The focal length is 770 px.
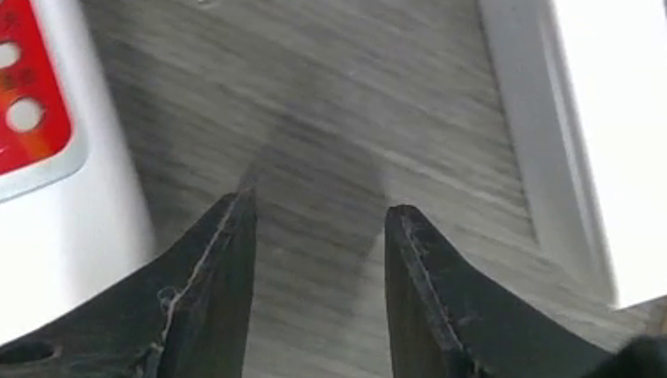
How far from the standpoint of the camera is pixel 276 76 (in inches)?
5.80

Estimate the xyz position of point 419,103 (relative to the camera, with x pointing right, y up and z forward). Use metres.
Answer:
(0.017, 0.018, 0.155)

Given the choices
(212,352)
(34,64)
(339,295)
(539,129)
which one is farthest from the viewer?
(339,295)

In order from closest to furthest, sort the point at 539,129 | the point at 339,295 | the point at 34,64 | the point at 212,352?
1. the point at 212,352
2. the point at 34,64
3. the point at 539,129
4. the point at 339,295

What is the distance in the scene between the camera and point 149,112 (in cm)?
14.4

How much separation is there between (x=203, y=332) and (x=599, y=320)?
0.383 feet

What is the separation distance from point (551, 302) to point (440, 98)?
2.18 inches

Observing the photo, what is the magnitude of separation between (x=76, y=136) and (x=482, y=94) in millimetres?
81

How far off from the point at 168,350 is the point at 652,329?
140 millimetres

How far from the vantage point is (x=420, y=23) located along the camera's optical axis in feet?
0.49

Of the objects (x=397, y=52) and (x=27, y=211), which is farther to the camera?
(x=397, y=52)

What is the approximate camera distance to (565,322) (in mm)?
177

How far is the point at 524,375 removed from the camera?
6.9cm

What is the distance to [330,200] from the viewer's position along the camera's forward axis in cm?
15.7

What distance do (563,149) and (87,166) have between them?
3.25 inches

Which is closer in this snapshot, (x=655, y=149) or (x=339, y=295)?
(x=655, y=149)

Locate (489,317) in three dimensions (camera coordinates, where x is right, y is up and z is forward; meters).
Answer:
(0.018, -0.015, 0.089)

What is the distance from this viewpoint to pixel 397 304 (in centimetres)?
12.2

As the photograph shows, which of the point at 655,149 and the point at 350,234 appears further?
the point at 350,234

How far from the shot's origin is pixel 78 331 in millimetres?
83

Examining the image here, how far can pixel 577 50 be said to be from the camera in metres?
0.12

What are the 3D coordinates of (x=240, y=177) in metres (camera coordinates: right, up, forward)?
(-0.018, 0.002, 0.151)

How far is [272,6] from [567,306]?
9.5cm
